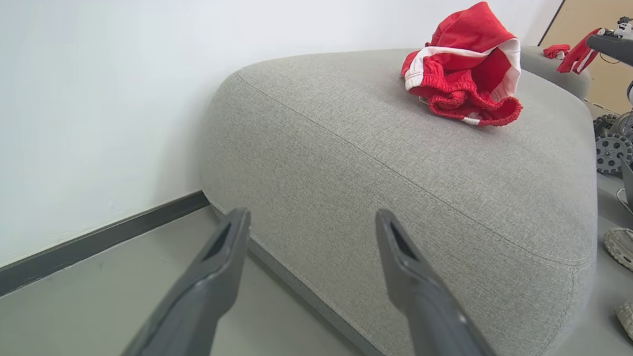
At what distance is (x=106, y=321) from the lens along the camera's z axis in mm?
429

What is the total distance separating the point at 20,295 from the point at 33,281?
1.07 inches

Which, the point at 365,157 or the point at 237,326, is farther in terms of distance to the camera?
the point at 237,326

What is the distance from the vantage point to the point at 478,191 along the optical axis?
12.93 inches

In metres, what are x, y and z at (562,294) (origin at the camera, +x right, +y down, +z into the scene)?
(0.235, 0.110, 0.284)

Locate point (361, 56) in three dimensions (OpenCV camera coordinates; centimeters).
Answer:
(8.6, -22.4, 60.6)

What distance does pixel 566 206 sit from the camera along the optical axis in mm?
340

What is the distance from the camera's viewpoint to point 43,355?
0.37m

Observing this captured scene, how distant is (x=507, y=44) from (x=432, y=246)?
26.6cm

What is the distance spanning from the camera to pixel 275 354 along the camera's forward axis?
0.47 m

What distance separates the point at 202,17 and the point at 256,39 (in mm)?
111

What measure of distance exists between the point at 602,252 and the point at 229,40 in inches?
45.29

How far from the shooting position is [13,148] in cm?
36.9

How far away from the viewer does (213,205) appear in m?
0.53

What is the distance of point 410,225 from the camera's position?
12.96 inches

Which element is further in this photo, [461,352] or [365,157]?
[365,157]
